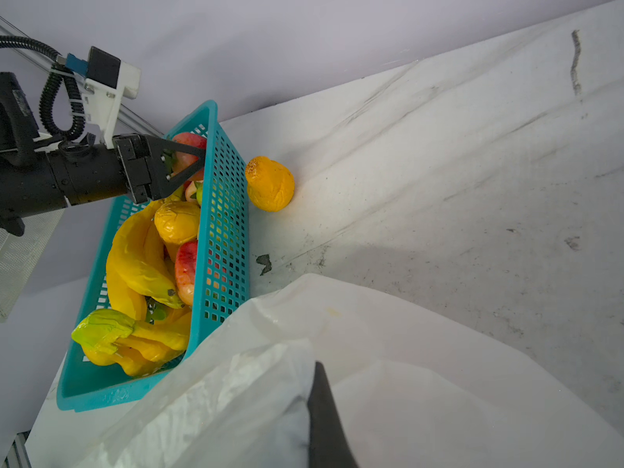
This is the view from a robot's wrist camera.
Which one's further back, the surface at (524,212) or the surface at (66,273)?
The surface at (66,273).
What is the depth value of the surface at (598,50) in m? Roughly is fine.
About 0.23 meters.
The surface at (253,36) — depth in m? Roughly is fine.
About 0.39 meters.
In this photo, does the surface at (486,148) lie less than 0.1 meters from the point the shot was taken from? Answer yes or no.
No.
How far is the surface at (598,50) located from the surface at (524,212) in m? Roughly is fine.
About 0.15 meters.
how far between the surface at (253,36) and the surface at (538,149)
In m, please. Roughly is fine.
About 0.39 meters.
